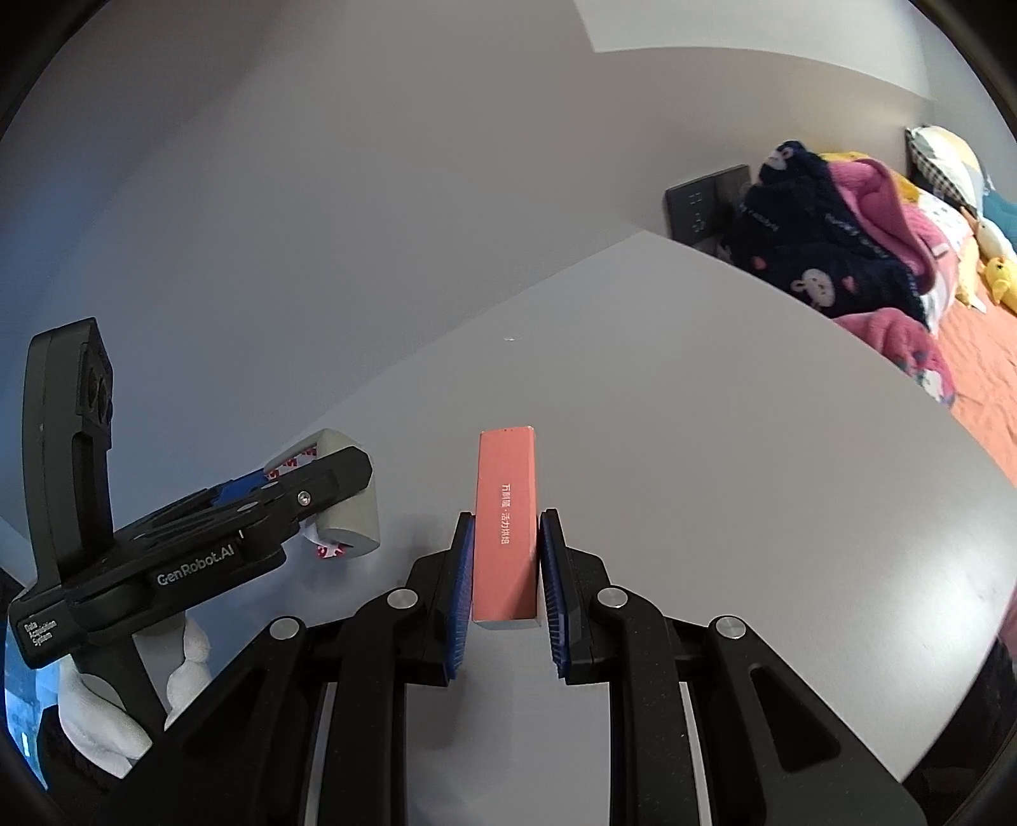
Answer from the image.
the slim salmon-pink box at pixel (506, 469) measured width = 2 centimeters
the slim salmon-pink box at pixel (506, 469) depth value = 13 centimeters
